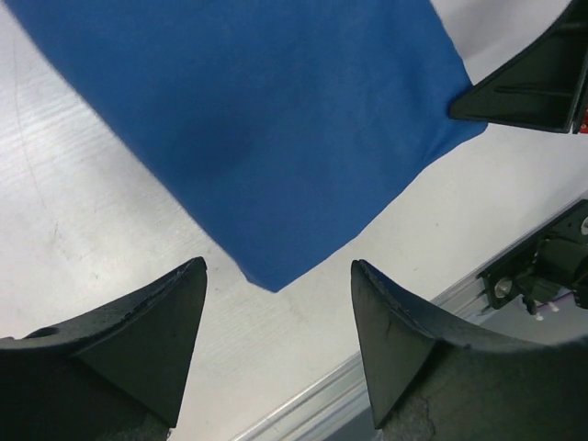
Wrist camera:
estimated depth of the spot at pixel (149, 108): 213 mm.
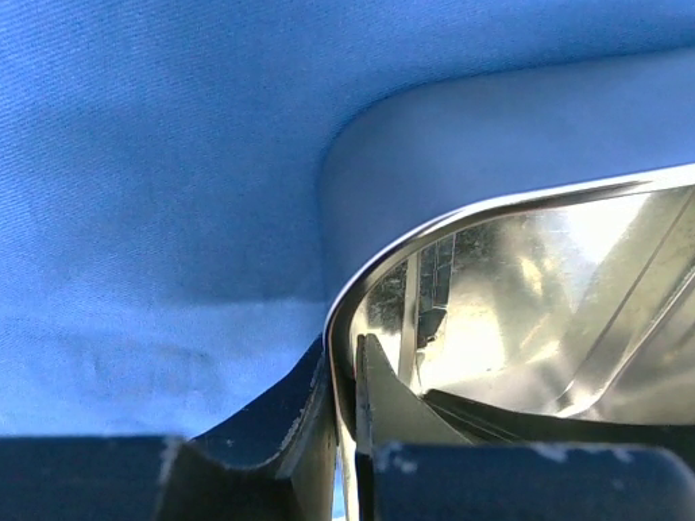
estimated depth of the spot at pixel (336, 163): 116 mm.
